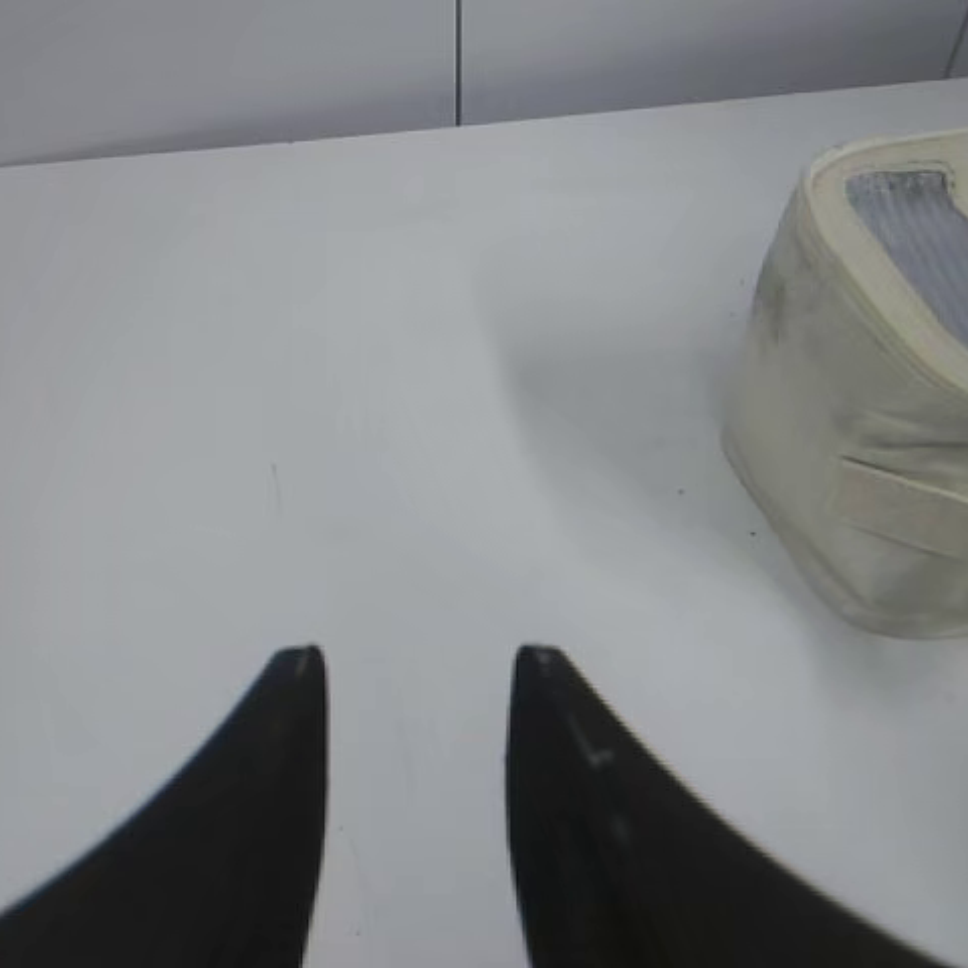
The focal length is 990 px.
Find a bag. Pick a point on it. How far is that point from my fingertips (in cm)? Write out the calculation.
Where the fingertips would meet: at (414, 743), depth: about 12.0 cm
Bag: at (894, 404), depth: about 33.0 cm
Forward = object depth - fingertip depth = 33.0 - 12.0 = 21.0 cm
Right of the fingertips: about 16.3 cm
Down from the fingertips: about -5.1 cm
Straight-line distance = sqrt(forward^2 + right^2 + down^2) = sqrt(21.0^2 + 16.3^2 + (-5.1)^2) = 27.1 cm
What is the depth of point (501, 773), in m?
0.376
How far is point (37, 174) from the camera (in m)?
0.686
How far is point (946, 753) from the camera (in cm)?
37.5
